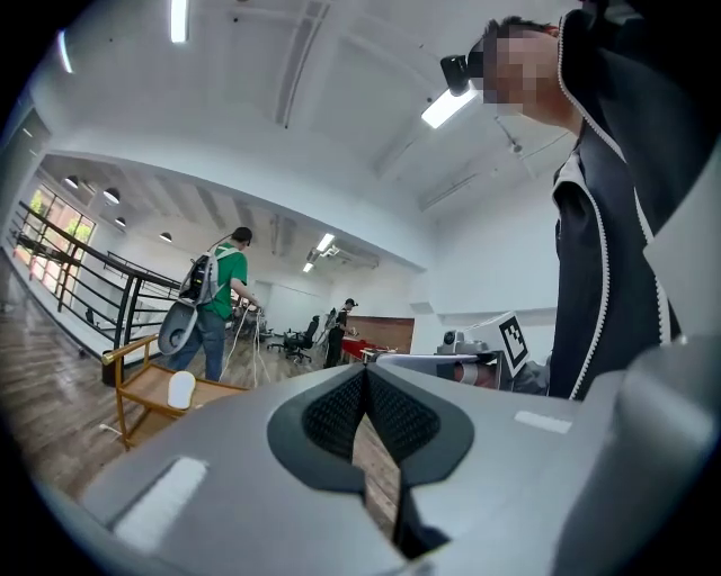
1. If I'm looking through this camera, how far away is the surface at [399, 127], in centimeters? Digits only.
162.1
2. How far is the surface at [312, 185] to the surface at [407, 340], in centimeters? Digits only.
276.7
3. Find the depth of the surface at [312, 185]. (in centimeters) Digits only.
179.7
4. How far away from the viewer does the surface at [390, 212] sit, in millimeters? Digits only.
2274
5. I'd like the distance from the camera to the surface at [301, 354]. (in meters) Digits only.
3.872
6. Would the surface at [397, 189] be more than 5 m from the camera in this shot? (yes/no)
no
